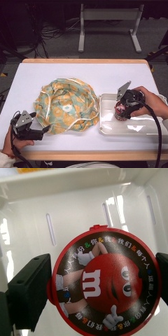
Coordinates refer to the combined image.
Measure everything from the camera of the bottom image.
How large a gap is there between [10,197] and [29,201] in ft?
0.06

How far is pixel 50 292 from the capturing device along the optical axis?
87mm

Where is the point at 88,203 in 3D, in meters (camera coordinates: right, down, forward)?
(0.005, -0.055, 0.171)

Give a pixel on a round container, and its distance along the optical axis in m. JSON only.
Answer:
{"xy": [105, 281], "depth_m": 0.082}

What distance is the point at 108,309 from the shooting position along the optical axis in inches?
3.24

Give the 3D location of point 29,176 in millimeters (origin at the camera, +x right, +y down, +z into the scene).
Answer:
(-46, -64, 131)

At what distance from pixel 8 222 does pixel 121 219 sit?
0.408 ft

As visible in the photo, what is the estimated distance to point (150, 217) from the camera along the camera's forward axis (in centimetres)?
17.9

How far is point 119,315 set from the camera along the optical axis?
82 millimetres

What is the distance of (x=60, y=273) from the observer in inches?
3.28

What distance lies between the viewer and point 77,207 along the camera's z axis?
170mm

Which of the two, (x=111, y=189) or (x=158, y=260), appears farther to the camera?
(x=111, y=189)

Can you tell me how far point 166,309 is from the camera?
0.593ft

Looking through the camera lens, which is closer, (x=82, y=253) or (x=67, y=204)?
(x=82, y=253)

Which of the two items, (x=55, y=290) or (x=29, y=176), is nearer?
(x=55, y=290)

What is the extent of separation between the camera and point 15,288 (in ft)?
0.21

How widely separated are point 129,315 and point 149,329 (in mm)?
125

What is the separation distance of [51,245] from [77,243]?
0.09m
